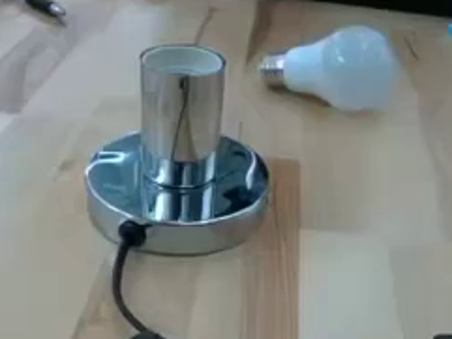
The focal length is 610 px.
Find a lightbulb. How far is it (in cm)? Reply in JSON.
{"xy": [334, 66], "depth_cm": 41.3}
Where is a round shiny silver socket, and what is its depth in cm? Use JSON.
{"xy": [179, 178], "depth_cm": 29.9}
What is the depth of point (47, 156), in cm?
35.4
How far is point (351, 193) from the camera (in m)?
0.352
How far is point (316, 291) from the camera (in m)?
0.283
